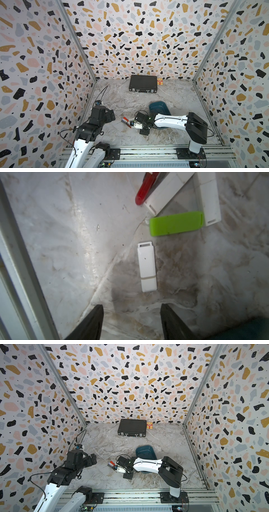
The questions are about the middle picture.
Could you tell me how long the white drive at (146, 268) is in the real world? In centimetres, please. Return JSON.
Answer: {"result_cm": 6.0}
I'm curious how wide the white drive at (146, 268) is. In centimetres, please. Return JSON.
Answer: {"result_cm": 1.9}
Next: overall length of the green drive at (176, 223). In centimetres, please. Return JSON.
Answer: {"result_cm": 6.1}
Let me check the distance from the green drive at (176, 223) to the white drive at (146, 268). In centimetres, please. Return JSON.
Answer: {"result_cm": 5.5}
